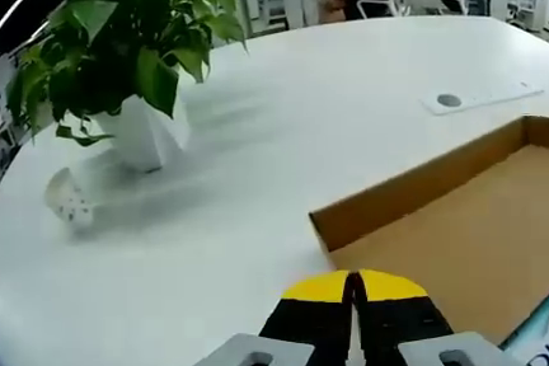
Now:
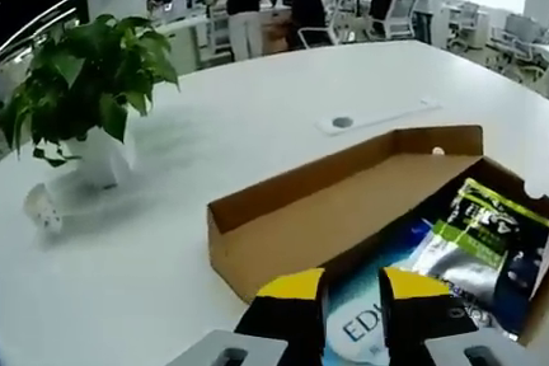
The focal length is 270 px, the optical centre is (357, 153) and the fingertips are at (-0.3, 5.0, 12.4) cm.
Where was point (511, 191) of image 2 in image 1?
out of view
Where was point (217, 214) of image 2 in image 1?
[324, 225]
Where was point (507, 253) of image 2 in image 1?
out of view
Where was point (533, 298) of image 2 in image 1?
out of view
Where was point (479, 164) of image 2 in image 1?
out of view
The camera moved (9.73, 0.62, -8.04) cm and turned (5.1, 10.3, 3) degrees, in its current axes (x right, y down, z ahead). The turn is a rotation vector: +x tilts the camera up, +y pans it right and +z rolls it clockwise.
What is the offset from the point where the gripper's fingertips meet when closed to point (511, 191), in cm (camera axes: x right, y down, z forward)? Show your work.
In image 1: out of view, so can't triangulate
Depth ≈ 27.4 cm
Right of the camera ≈ 17.9 cm
Down from the camera ≈ 4.4 cm
Offset = (right, down, depth) − fingertips = (17.9, 4.4, 27.4) − (-0.3, 5.0, 12.4) = (18.2, -0.6, 15.0) cm
Between the fingers? no
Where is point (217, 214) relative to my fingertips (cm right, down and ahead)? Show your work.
In image 1: (324, 225)
Lens distortion: too large to triangulate
Depth ≈ 27.1 cm
Right of the camera ≈ -15.8 cm
Down from the camera ≈ 6.9 cm
Offset = (right, down, depth) − fingertips = (-15.8, 6.9, 27.1) − (-0.3, 5.0, 12.4) = (-15.5, 1.9, 14.7) cm
Between the fingers? no
